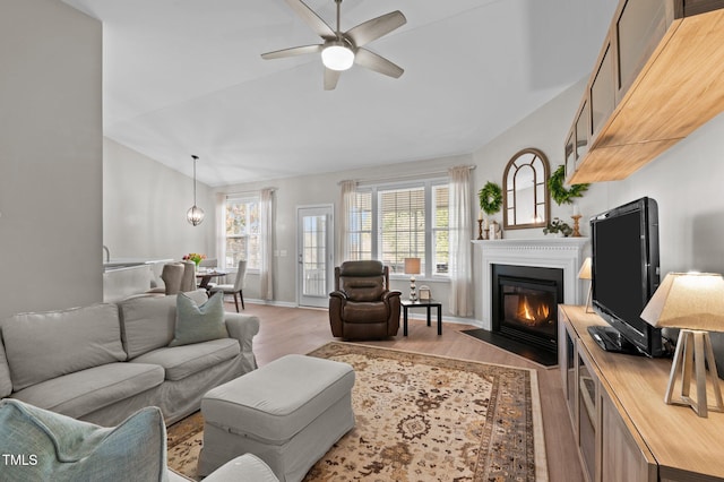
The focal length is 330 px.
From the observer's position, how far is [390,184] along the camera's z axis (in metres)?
5.79

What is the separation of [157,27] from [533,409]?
4373mm

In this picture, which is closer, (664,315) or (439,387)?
(664,315)

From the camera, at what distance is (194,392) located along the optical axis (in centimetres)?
245

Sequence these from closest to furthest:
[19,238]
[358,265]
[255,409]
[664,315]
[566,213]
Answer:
[664,315], [255,409], [19,238], [566,213], [358,265]

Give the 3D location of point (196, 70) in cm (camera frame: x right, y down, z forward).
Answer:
(-180, -185, 360)

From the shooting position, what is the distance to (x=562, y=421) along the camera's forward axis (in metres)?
2.28

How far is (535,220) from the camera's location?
13.3 feet

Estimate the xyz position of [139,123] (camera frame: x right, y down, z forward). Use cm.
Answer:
(-344, -181, 512)

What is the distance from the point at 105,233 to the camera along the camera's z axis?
5.57m

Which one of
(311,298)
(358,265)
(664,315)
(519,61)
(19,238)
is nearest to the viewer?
(664,315)

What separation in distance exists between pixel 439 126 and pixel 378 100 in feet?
3.13

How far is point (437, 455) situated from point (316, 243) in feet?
16.0

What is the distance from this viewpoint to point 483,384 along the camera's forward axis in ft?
9.44

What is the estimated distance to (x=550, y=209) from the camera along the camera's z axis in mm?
3846

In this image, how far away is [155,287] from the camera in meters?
5.19

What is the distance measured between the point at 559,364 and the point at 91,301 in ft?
13.7

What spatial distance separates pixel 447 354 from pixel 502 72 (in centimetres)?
300

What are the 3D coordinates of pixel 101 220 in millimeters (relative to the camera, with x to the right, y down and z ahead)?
(-2324, -187, 2953)

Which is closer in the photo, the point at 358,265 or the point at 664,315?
the point at 664,315

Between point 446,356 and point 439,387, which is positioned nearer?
point 439,387

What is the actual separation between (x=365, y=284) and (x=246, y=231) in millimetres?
3816

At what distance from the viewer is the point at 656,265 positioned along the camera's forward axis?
1.47m
